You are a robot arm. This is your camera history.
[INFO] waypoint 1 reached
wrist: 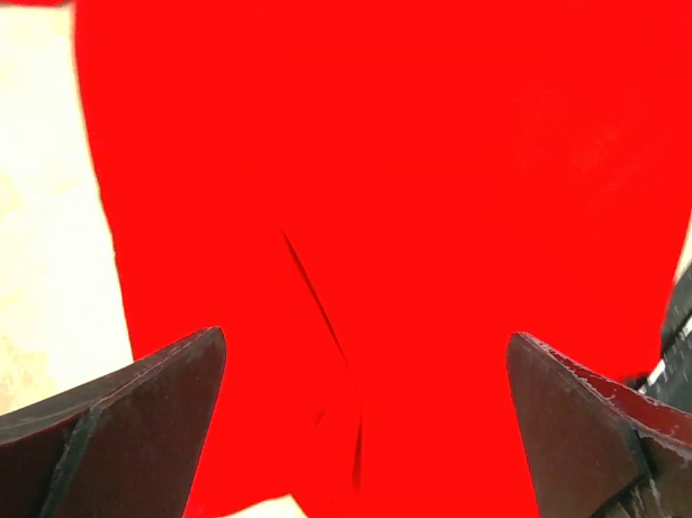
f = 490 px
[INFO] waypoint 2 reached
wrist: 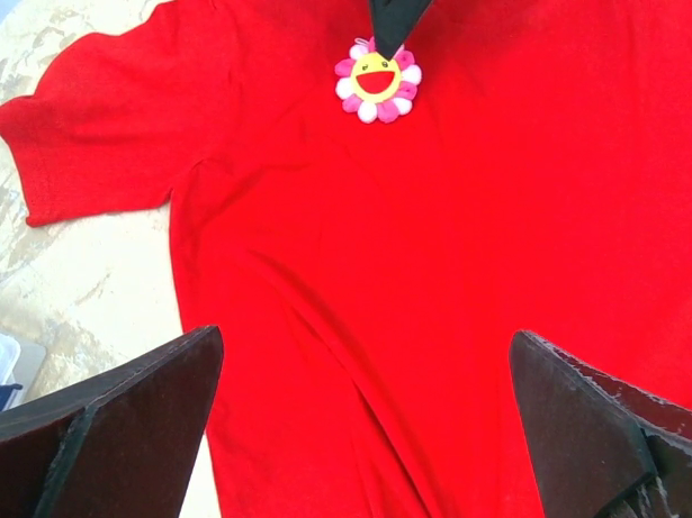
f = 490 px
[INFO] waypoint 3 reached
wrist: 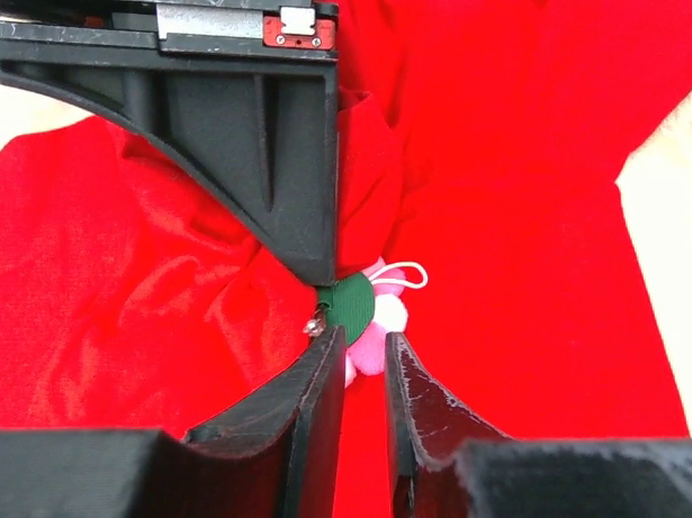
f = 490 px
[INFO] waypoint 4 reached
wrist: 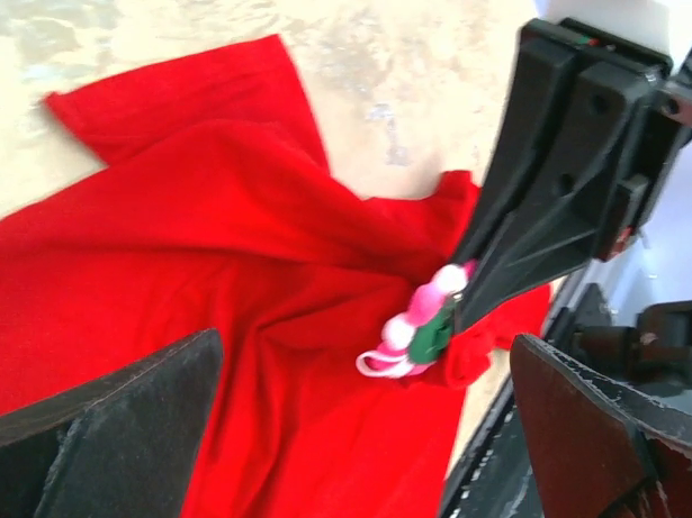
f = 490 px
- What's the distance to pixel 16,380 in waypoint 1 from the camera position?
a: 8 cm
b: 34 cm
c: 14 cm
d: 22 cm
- b
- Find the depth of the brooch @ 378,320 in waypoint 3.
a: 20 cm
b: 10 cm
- a
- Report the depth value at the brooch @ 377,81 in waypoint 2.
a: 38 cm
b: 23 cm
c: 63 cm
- a
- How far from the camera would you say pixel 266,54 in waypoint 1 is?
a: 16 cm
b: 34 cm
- b
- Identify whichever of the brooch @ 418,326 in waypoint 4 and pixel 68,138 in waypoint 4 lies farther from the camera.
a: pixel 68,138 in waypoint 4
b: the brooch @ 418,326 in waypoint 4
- a
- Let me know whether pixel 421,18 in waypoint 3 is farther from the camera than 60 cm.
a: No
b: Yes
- a
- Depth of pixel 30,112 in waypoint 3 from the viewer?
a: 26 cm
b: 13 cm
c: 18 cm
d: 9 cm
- a
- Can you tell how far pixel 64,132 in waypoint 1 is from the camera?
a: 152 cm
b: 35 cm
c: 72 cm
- b
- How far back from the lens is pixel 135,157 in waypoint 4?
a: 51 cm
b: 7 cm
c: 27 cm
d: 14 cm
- c
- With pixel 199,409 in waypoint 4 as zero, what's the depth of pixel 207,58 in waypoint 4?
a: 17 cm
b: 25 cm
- a
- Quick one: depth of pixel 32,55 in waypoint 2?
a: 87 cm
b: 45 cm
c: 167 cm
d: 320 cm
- b
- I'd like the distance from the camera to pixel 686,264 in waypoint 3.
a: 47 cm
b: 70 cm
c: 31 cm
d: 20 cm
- d
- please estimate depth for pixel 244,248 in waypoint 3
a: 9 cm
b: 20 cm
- b
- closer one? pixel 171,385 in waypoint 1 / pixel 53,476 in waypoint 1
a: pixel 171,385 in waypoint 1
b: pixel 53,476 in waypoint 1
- b
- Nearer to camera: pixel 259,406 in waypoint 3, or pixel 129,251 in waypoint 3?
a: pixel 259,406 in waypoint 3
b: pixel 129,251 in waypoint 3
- a
